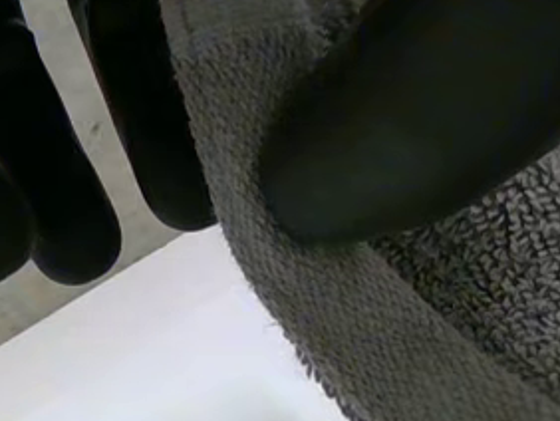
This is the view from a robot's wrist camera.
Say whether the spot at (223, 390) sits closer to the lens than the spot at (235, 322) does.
Yes.
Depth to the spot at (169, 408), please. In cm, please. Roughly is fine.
The z-distance from the camera to the spot at (169, 408) is 33 centimeters.
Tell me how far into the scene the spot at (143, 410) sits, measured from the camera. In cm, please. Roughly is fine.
The spot at (143, 410) sits 34 centimeters from the camera.
